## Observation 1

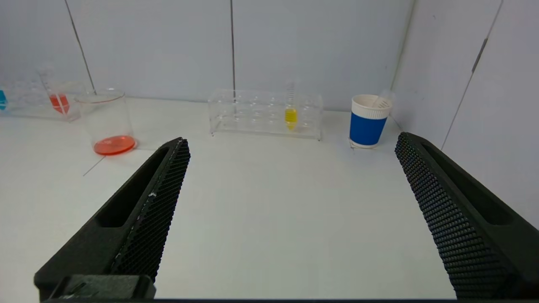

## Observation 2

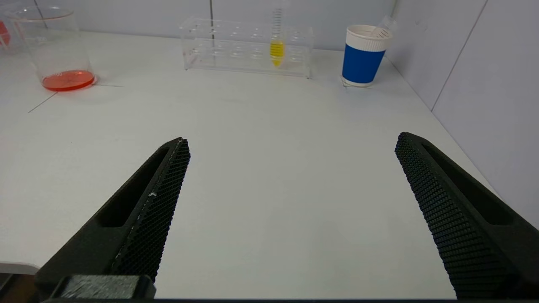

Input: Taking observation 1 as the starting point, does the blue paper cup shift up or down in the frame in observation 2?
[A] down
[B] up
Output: B
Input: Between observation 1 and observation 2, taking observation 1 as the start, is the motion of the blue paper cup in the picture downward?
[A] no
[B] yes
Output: A
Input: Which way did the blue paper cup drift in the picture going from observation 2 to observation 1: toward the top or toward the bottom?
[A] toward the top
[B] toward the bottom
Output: B
